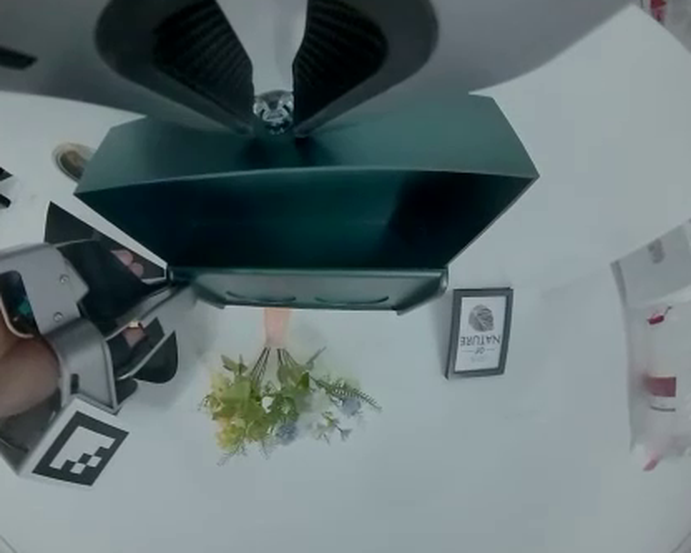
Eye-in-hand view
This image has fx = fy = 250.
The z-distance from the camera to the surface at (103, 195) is ten centimetres.
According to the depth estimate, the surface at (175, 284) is nineteen centimetres from the camera.
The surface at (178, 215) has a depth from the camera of eighteen centimetres.
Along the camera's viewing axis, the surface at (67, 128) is nine centimetres out.
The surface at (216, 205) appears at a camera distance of nineteen centimetres.
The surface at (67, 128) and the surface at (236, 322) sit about fifty-three centimetres from each other.
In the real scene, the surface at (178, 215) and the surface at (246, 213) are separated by six centimetres, point to point.
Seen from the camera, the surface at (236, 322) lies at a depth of fifty-seven centimetres.
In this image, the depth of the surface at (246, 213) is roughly twenty-one centimetres.
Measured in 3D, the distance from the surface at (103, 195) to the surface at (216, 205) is nine centimetres.
